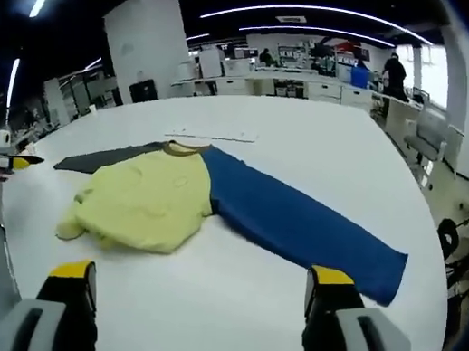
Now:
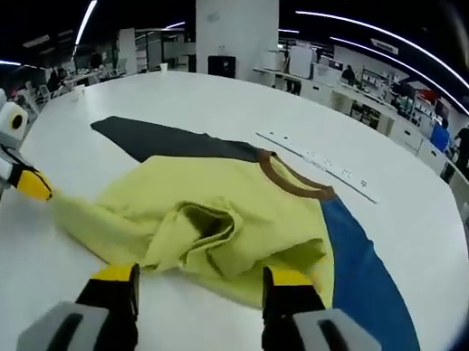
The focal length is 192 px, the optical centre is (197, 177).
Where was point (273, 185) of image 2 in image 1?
[171, 156]
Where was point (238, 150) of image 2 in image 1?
[150, 147]
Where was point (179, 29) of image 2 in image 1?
[98, 66]
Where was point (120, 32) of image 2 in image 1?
[45, 84]
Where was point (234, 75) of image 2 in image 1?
[156, 96]
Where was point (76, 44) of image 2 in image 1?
[8, 107]
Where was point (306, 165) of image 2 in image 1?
[199, 140]
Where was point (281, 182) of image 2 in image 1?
[175, 153]
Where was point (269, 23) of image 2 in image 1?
[177, 37]
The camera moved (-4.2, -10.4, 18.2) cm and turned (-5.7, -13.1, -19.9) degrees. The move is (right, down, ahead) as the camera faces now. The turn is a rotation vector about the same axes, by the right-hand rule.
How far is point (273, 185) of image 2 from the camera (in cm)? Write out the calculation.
Same point in image 1: (171, 156)
Lens distortion: small
Without the rotation = (171, 156) rotated by (5.7, 13.1, 19.9) degrees = (226, 137)
Shift in y = 137 - 185 = -48 px
Pixels from centre = 137 - 177 = -40 px
Depth = (focal length · move down - pixels from centre · move ahead) / shift = (192 · (-10.4) - (-40) · 18.2) / (-48) = (-1996.8 - (-728)) / (-48) = -1268.8 / (-48) = 26.4 cm
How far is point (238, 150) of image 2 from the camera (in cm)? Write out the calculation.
Same point in image 1: (150, 147)
Lens distortion: small
Without the rotation = (150, 147) rotated by (5.7, 13.1, 19.9) degrees = (210, 121)
Shift in y = 121 - 150 = -29 px
Pixels from centre = 121 - 177 = -56 px
Depth = (focal length · move down - pixels from centre · move ahead) / shift = (192 · (-10.4) - (-56) · 18.2) / (-29) = (-1996.8 - (-1019.2)) / (-29) = -977.6 / (-29) = 33.7 cm
